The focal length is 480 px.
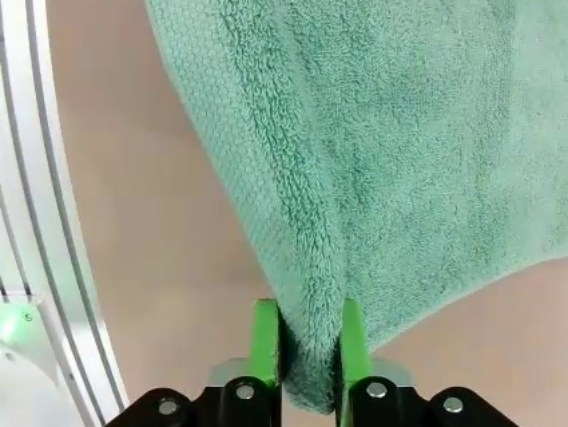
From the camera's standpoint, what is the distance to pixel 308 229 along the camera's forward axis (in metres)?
0.135

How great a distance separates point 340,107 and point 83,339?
0.361 m

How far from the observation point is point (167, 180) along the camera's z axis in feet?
0.765

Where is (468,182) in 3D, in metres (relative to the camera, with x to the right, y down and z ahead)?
(0.087, -0.014, 0.217)

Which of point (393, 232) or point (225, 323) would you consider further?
point (225, 323)

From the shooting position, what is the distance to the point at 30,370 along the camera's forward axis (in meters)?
0.422

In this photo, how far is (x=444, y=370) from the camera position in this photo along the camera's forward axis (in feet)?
0.944

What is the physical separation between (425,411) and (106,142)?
19.0cm

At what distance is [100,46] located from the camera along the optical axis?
207mm

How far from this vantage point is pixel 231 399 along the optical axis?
0.331 feet

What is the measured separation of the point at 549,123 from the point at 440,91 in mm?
67

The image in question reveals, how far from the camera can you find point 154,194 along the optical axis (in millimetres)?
236

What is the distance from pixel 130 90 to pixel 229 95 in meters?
0.110

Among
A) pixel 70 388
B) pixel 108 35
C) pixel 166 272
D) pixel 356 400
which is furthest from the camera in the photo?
pixel 70 388

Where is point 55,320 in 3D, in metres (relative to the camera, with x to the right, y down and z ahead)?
(-0.218, 0.103, 0.422)

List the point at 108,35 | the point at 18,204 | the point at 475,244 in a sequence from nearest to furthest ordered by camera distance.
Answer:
the point at 108,35
the point at 475,244
the point at 18,204

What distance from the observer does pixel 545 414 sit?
314 millimetres

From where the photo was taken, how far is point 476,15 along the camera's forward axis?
0.614ft

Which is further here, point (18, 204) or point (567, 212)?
point (18, 204)

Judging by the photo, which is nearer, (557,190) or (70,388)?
(557,190)

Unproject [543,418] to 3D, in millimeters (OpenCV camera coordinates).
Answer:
(200, 160, 316)

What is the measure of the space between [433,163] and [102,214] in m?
0.166

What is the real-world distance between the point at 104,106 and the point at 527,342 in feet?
0.942
